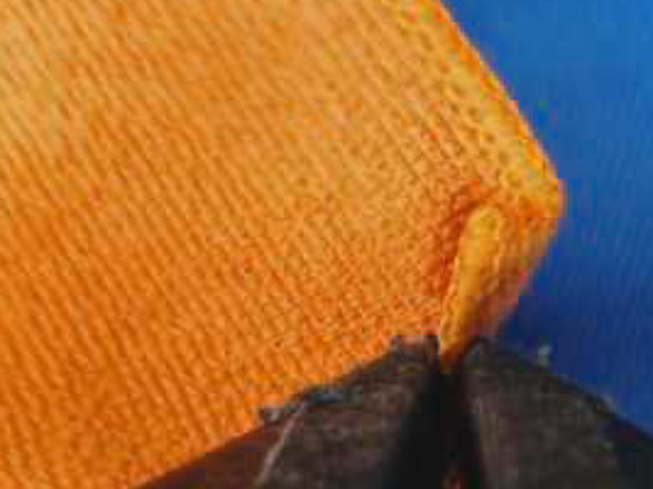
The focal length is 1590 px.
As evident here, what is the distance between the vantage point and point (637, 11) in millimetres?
201

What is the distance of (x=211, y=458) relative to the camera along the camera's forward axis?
0.373ft

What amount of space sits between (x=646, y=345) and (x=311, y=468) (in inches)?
3.59

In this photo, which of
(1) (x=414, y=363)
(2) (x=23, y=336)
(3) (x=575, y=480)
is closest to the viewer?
(3) (x=575, y=480)

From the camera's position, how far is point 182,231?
0.191 meters

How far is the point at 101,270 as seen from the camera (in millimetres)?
190

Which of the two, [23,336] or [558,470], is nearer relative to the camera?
[558,470]

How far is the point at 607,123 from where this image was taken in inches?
7.83

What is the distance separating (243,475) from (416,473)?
0.072ft

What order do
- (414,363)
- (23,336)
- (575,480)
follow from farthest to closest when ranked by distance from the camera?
(23,336)
(414,363)
(575,480)

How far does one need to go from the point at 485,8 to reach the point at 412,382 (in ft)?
0.270

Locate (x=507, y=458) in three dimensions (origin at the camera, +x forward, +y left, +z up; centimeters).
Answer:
(11.2, -1.3, -1.5)

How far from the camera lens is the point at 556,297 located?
0.195 m

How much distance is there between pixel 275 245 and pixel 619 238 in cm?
4.3

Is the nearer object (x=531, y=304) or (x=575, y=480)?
(x=575, y=480)

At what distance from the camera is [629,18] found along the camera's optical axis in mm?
201

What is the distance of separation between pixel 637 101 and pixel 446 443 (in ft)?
0.228

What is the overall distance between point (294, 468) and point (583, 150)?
0.322ft

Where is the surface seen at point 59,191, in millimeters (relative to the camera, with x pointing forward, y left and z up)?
(192, 31, 6)

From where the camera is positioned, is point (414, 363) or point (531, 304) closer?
point (414, 363)

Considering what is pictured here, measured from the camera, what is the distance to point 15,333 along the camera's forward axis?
0.190 metres

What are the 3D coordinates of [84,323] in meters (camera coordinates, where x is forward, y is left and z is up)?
(0.190, 0.028, -0.009)

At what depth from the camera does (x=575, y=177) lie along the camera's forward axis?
19.8 centimetres
